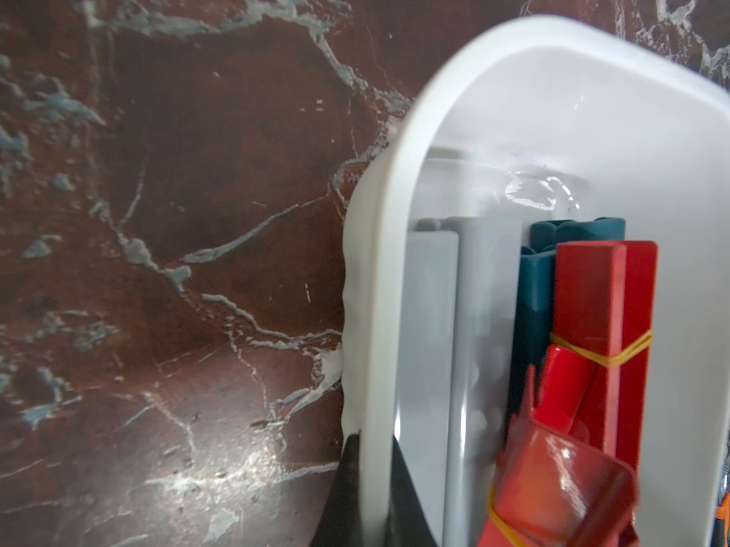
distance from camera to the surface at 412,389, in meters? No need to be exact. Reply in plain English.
The estimated depth of the surface at 412,389 from the camera is 0.10 meters.
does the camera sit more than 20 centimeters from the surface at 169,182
no
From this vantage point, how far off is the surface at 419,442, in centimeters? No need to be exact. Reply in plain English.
Seen from the camera, the surface at 419,442 lies at a depth of 10 centimeters.
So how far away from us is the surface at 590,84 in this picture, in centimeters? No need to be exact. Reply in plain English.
The camera is separated from the surface at 590,84 by 9 centimeters.
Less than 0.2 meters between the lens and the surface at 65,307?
yes
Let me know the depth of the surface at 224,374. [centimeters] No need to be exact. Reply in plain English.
The distance from the camera to the surface at 224,374 is 12 centimeters.
